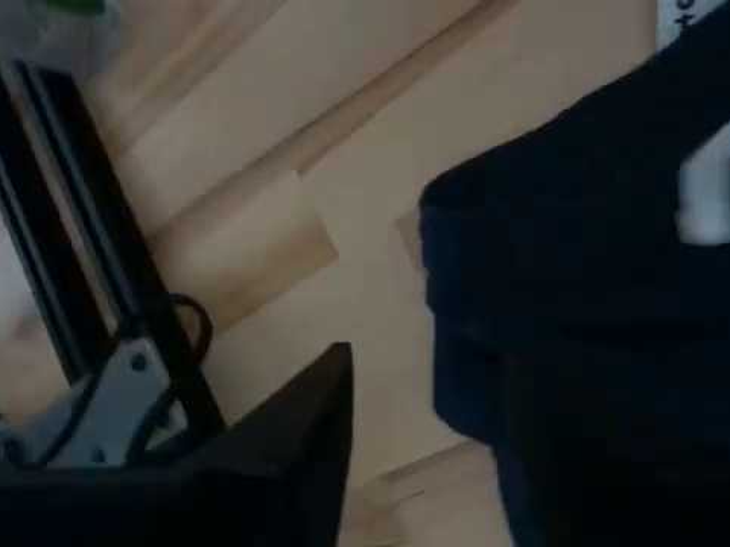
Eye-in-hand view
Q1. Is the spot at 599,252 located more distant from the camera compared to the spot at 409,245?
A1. No.

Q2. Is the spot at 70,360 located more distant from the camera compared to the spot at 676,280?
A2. Yes.

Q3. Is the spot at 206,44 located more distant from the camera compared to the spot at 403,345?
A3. Yes.

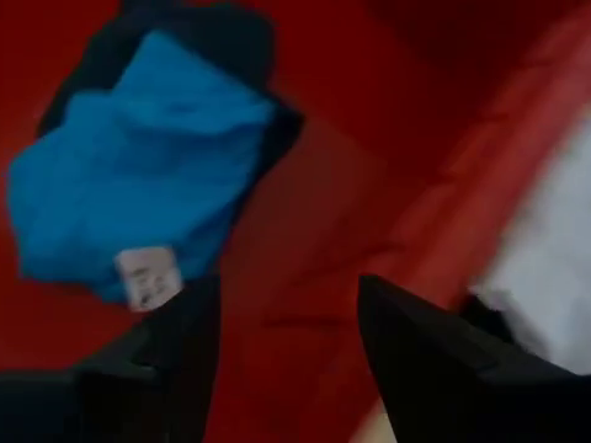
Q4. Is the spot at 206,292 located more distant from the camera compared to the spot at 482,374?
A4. Yes.

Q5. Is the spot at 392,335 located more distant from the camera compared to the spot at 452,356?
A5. Yes.

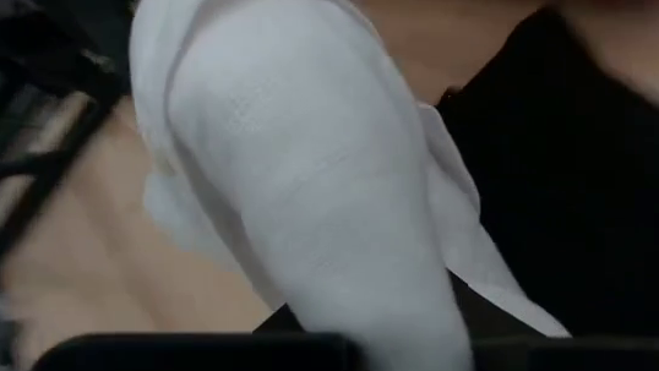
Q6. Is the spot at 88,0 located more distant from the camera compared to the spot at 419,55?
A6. No.

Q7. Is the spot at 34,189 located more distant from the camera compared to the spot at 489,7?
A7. Yes.

